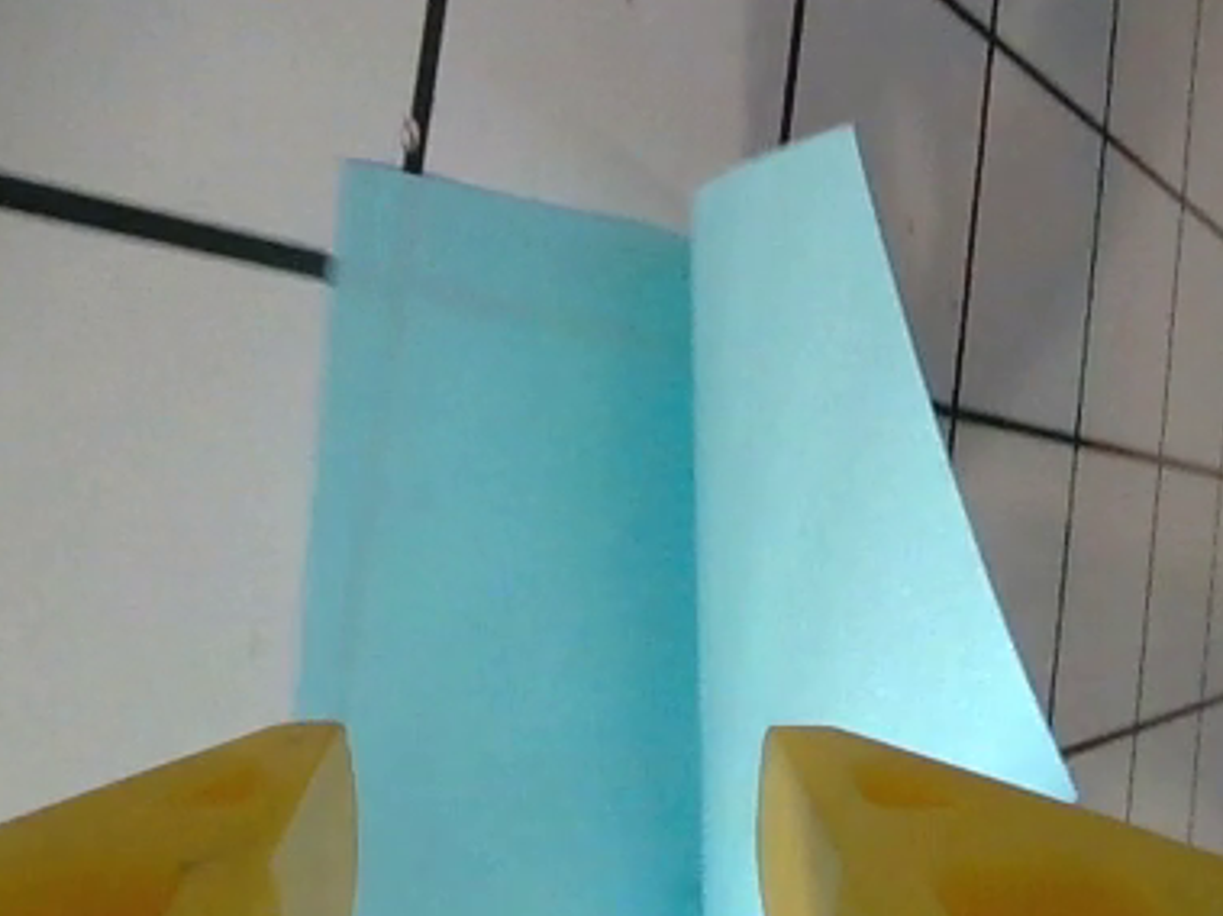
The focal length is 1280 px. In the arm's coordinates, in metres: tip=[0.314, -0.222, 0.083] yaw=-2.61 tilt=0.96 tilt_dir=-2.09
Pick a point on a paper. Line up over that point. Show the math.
Paper: pixel (511, 543)
Spot straight below the gripper: (29, 615)
Offset right in the image ≈ 0.079 m
Offset up in the image ≈ -0.005 m (measured parallel to the ground, though from here the point appears above the landing spot)
Image right, in the arm's axes = (cos(yaw), sin(yaw)) = (cos(-2.61), sin(-2.61)) = (-0.862, -0.507)
Image up, in the arm's axes = (-sin(yaw), cos(yaw)) = (0.507, -0.862)
Move = offset right × image right + offset up × image up = 0.079 × (-0.862, -0.507) + (-0.005) × (0.507, -0.862) = (-0.071, -0.036) m
Goal = tip + move = (0.314, -0.222) + (-0.071, -0.036) = (0.243, -0.258) m
Length of the move = √((-0.071)² + (-0.036)²) = 0.080 m
Lined up to begin with (within 0.02 m)? 0.080 ≥ 0.02, so no
